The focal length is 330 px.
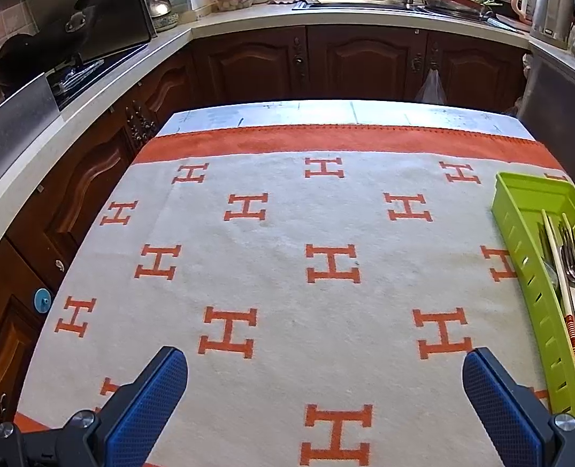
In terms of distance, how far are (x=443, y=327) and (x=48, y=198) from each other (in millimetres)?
542

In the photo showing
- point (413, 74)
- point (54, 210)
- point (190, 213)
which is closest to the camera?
point (190, 213)

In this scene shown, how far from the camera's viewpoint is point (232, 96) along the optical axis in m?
1.013

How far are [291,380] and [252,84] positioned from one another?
37.93 inches

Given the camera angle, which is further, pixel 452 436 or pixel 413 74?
pixel 413 74

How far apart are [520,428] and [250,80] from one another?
1.079 m

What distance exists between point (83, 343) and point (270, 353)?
185 millimetres

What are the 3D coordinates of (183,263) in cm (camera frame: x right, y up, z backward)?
(-10.3, -2.8, -31.4)

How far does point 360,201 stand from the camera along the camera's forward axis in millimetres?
351

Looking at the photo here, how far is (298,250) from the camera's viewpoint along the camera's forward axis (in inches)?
12.21

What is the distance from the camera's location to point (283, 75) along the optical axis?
0.951 meters

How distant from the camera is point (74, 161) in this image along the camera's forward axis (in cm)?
46.3

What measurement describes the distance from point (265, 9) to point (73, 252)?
954mm

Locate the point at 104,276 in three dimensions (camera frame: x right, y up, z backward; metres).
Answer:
(-0.199, -0.042, -0.314)

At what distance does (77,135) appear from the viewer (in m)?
0.447

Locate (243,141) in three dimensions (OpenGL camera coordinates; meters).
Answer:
(-0.066, 0.133, -0.463)

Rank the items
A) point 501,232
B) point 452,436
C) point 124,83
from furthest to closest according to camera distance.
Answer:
1. point 124,83
2. point 501,232
3. point 452,436

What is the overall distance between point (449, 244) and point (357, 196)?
0.372 ft

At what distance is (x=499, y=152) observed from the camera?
0.404 meters

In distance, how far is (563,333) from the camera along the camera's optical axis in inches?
6.67

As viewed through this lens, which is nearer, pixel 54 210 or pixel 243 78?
pixel 54 210

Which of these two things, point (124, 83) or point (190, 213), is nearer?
point (190, 213)

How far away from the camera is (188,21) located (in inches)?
37.93
